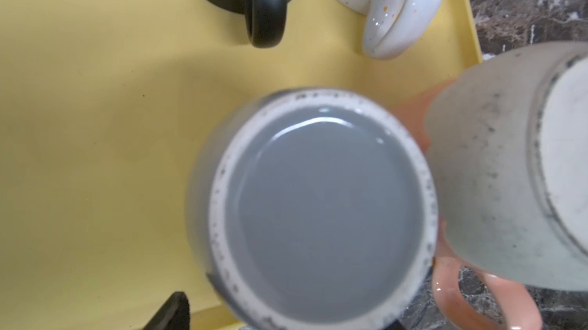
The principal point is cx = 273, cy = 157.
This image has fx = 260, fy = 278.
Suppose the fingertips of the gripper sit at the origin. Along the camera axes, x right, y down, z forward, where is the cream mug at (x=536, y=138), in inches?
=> 3.2, -2.3, -0.6
